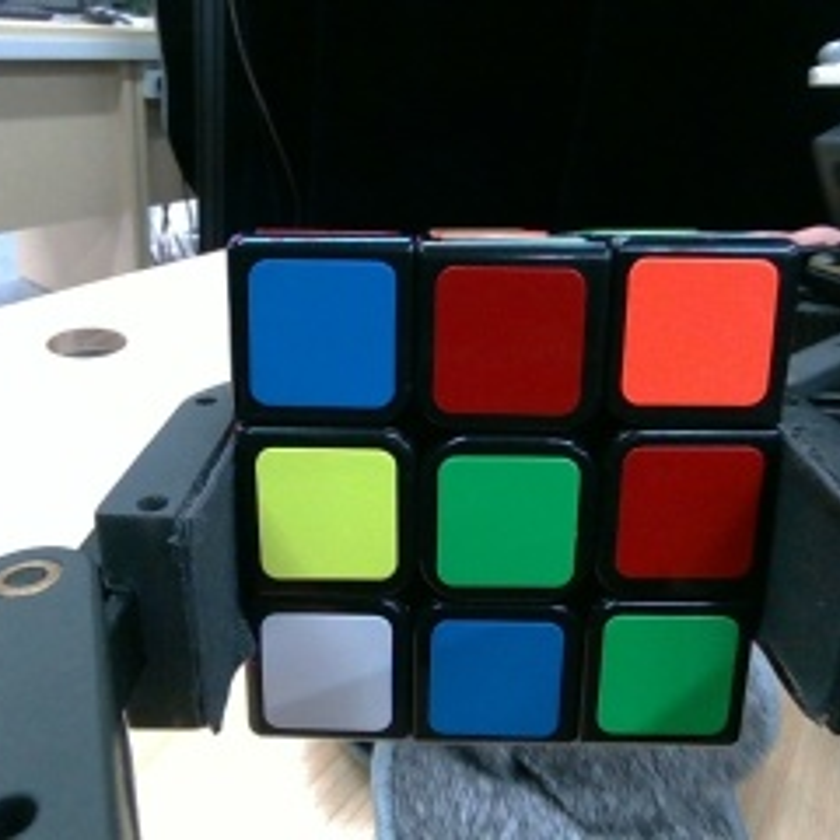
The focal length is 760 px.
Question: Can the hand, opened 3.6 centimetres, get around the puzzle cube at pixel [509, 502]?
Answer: No

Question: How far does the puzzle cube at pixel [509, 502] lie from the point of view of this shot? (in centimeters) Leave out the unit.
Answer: 8.9

